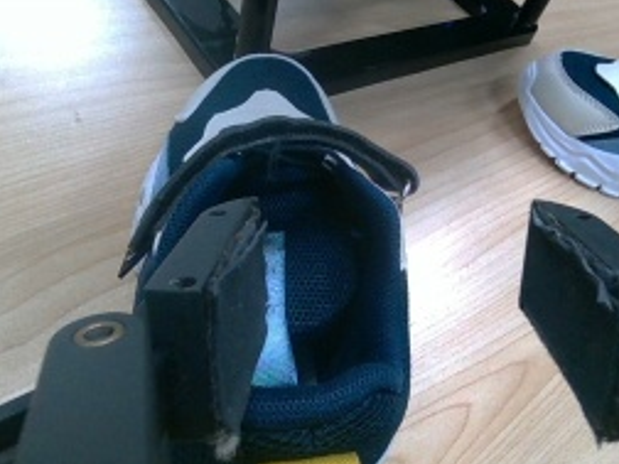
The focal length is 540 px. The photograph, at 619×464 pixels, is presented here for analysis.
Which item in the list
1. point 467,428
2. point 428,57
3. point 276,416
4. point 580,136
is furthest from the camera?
point 428,57

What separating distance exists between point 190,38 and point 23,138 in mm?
103

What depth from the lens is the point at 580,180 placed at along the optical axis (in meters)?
0.32

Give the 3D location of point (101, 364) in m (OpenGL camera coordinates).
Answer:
(-0.026, -0.017, -0.069)

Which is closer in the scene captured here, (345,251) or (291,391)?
(291,391)

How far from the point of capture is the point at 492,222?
284 millimetres

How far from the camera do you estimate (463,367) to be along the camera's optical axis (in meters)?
0.23

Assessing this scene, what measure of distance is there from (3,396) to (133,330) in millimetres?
142

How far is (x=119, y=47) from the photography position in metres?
0.30

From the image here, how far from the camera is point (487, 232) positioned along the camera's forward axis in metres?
0.28

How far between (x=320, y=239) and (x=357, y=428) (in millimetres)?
78

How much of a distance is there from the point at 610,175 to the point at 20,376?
0.32 meters

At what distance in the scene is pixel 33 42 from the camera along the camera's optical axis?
287 mm

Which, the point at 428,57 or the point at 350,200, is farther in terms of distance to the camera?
the point at 428,57

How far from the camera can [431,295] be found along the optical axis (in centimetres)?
24.7

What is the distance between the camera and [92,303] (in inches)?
8.34

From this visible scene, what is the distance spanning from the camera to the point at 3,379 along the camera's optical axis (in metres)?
0.19

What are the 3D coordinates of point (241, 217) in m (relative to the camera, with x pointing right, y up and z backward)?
(-0.012, 0.003, -0.101)

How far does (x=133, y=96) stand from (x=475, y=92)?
0.703 ft

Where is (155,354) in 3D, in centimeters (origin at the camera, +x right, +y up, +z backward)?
(-2.1, -1.7, -7.5)

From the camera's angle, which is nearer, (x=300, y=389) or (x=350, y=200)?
(x=300, y=389)

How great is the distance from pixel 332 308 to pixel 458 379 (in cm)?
9.2

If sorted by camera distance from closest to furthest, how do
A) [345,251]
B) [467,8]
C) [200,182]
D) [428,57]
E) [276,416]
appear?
[276,416] → [200,182] → [345,251] → [428,57] → [467,8]
